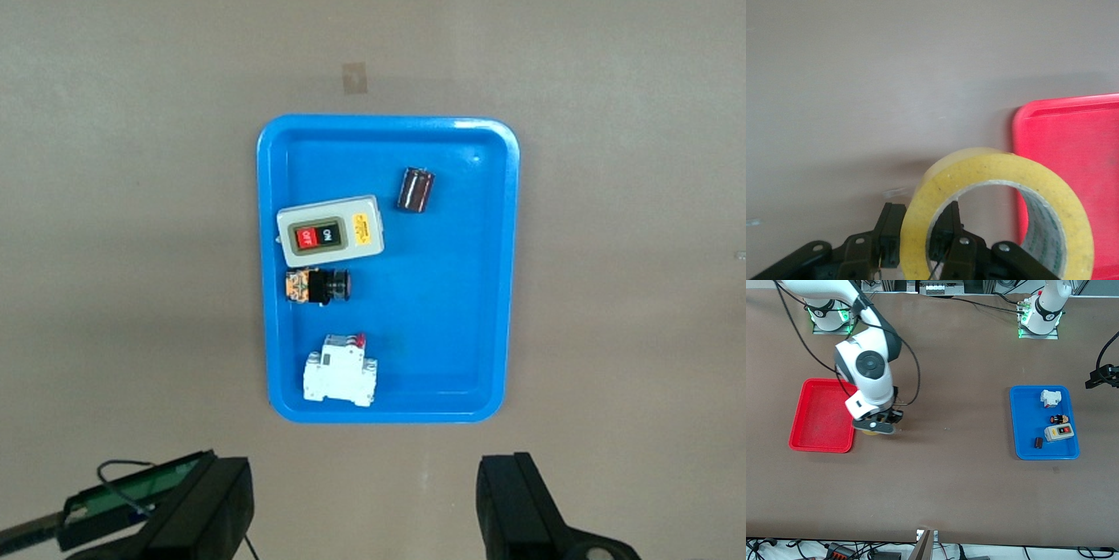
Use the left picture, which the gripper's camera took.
Left or right of the gripper: the grey switch box at 332,228?
Answer: Left
What two moves in the plane normal to the approach direction would put the TCP in line with the blue tray at 495,296?
Answer: 11.6 centimetres right / 1.8 centimetres up
Given the gripper's current pointing direction, how far ahead of the fingertips is the grey switch box at 332,228?
Answer: Approximately 34.4 centimetres
The white breaker at 340,372 sideways from the fingers: how far?
Answer: 5.3 centimetres left
To get the tool pointing straight at the dark cylinder at 419,190, which way do I go and by how much?
Answer: 3.1 centimetres right / 13.0 centimetres up
How much further along its pointing direction must the tool tip go to reach the level of the blue tray at 495,296?
Answer: Approximately 40.2 centimetres
How far past the fingertips, in the pointing direction, is the dark cylinder at 419,190?
Answer: Approximately 37.3 centimetres
